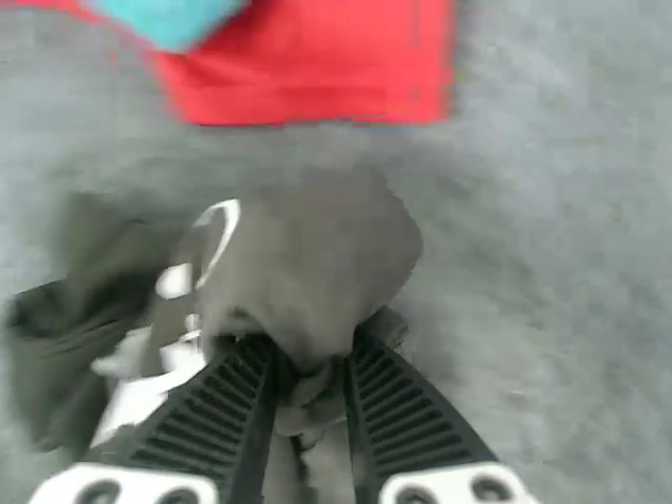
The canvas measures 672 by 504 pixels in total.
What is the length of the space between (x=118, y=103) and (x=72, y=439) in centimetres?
13.2

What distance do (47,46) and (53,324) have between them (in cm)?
11.0

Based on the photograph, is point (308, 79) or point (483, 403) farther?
point (483, 403)

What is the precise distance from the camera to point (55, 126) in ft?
0.630

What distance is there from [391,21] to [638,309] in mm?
163

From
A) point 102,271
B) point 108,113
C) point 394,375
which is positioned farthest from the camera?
point 108,113

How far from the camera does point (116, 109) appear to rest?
0.631 ft

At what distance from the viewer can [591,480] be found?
8.67 inches

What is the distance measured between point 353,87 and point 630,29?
12.1 centimetres

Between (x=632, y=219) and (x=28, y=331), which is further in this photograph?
(x=632, y=219)

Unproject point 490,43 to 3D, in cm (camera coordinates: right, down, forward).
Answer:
(6.0, -8.6, 19.6)

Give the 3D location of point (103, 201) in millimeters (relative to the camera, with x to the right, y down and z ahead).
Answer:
(-100, -21, 196)

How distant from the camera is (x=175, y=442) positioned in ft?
0.270

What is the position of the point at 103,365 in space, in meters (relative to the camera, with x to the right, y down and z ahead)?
(-0.087, 0.041, 0.170)

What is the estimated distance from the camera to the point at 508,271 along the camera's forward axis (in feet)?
0.681

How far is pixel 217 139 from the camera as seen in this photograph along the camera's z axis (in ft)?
0.641

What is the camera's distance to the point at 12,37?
0.615 feet

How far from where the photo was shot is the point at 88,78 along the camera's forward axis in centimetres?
19.1

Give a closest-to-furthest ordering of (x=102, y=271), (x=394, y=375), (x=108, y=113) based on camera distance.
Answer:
(x=394, y=375) → (x=102, y=271) → (x=108, y=113)

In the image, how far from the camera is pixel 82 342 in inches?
6.61

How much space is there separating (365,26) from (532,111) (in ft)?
0.264

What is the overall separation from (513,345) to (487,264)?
0.039m

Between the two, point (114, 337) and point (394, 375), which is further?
point (114, 337)
